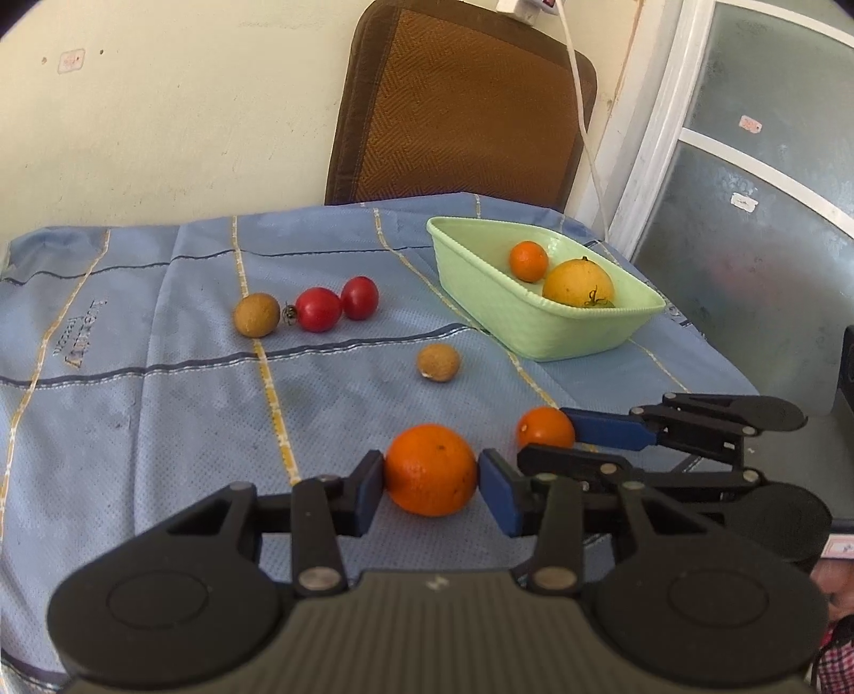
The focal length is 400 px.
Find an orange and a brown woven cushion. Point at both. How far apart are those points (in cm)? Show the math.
Orange: at (431, 468), depth ≈ 13.9 cm
Brown woven cushion: at (458, 97), depth ≈ 39.7 cm
Difference across the image ≈ 36.0 cm
Depth difference = 39.7 − 13.9 = 25.8 cm
Straight-line distance = √(difference across the image² + depth difference²) = √(36.0² + 25.8²) = 44.3 cm
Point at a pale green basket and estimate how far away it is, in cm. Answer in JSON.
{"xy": [540, 329], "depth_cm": 24.8}
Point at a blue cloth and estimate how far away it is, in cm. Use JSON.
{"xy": [147, 410], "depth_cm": 16.1}
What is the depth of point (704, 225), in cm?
45.8
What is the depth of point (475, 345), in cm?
27.0
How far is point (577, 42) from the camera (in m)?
0.41
